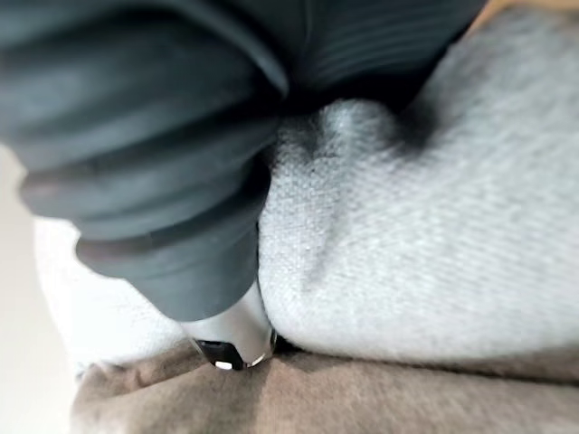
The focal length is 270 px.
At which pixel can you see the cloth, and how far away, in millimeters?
(434,227), 77 millimeters

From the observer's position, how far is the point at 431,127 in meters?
0.079

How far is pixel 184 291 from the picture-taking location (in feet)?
0.207

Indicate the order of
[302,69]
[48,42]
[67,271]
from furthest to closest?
1. [67,271]
2. [302,69]
3. [48,42]

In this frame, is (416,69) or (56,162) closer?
(56,162)

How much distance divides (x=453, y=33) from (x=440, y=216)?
4.7cm

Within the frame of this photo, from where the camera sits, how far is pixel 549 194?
72 millimetres

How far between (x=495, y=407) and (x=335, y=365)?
0.121ft

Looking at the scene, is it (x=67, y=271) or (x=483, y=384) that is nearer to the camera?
(x=483, y=384)

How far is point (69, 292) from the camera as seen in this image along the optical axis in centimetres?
9.4

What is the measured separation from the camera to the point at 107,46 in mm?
34

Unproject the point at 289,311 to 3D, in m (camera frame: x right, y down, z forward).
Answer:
(0.002, 0.023, 0.074)

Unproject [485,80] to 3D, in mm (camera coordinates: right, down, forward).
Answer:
(54, -39, 72)

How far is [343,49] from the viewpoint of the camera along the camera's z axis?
0.058 meters

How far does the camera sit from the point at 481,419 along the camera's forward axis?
0.064 m

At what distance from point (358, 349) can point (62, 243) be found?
95 mm

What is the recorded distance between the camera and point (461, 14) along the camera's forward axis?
7.0 centimetres

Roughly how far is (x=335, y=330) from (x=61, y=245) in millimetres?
89
